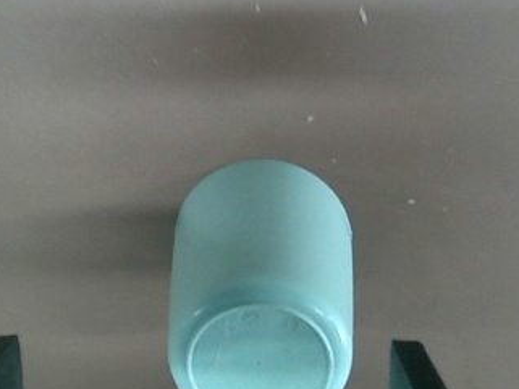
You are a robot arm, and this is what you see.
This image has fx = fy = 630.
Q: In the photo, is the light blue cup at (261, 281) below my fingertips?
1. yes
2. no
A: 2
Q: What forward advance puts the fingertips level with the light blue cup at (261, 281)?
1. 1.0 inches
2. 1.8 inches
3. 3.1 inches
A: 1
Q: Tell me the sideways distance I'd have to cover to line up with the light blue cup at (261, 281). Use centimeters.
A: 1.3 centimeters right.
